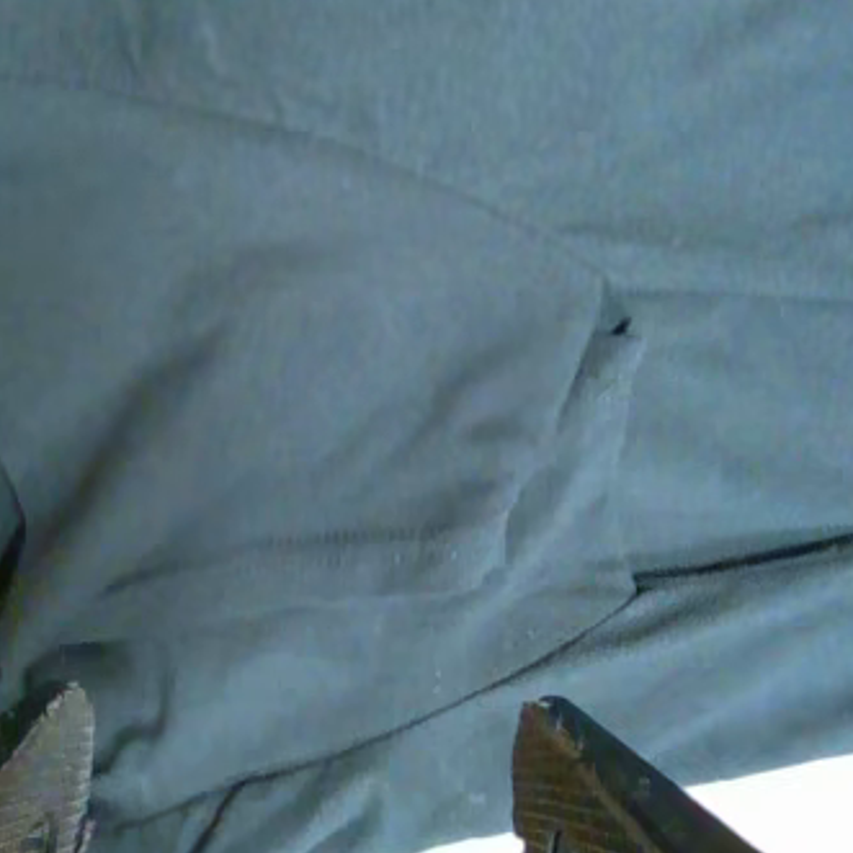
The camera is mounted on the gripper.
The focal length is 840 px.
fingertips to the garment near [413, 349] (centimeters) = 15
